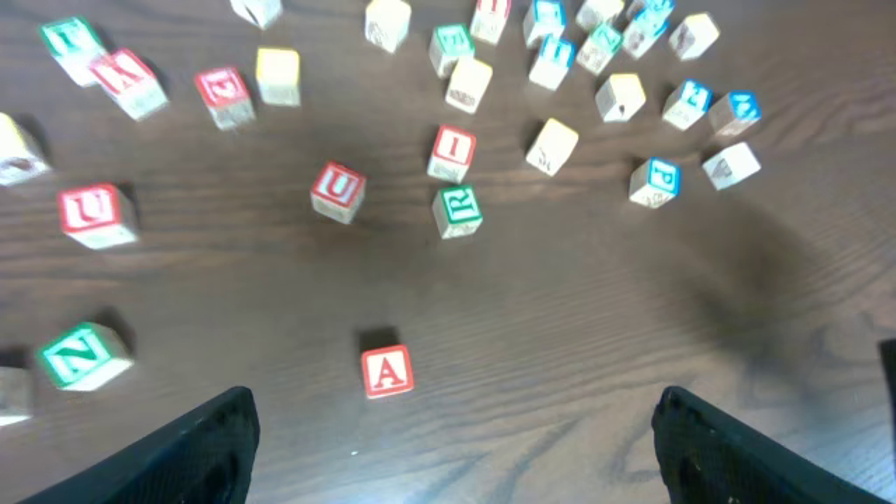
Explaining to a person looking back at the camera: is the green block at (86, 357) on their right or left relative to the red-edged block at (384, 361)?
=> Right.
If the items were listed from top to bottom as they appear in the image, would the cube at (98, 216) come before the green block at (86, 357)?
=> Yes.
Of the green block at (86, 357) or the red-edged block at (384, 361), which one would someone be wrong to call the one on the right in this photo?
=> The green block.
Scanning upward from the bottom edge of the image, which of the red-edged block at (384, 361) or the cube at (98, 216) do you hit first?
=> The red-edged block.
